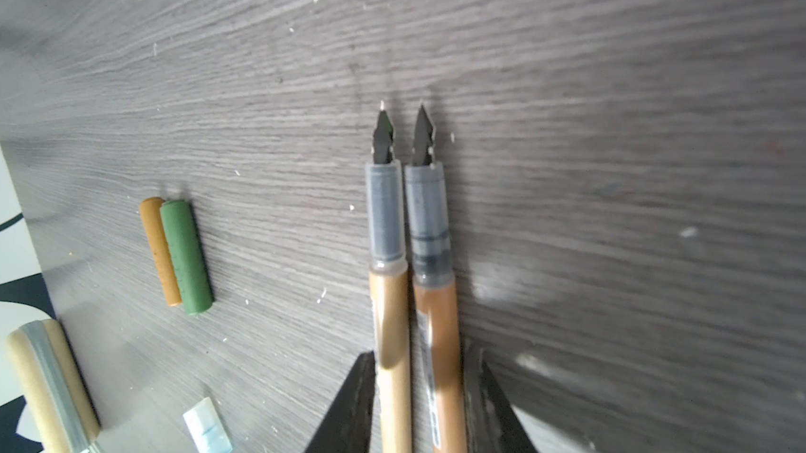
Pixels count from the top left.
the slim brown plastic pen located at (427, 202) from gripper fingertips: 0.048 meters.
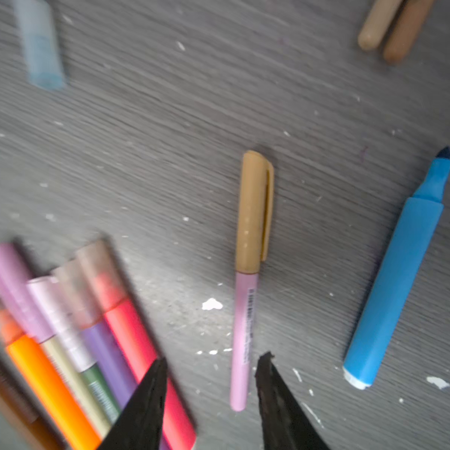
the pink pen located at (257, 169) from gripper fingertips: 0.086 meters.
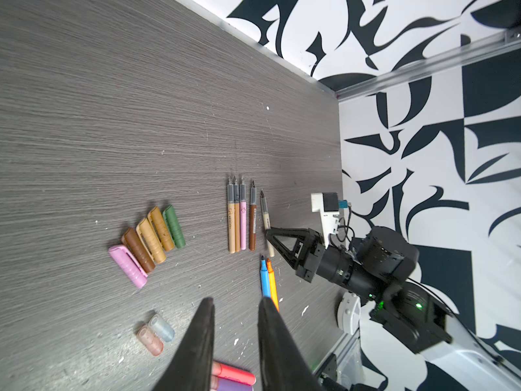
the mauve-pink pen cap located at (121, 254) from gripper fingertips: 0.204 meters.
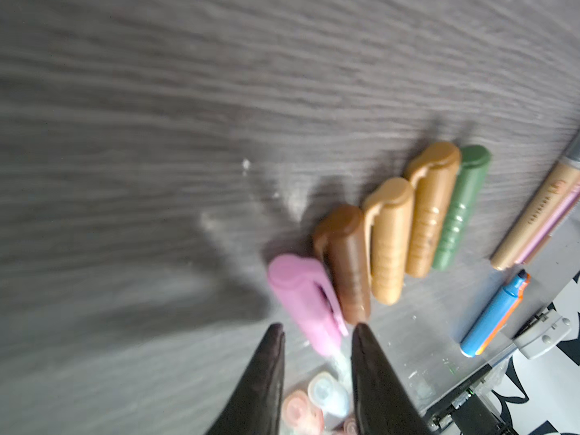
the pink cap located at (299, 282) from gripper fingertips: 0.028 meters.
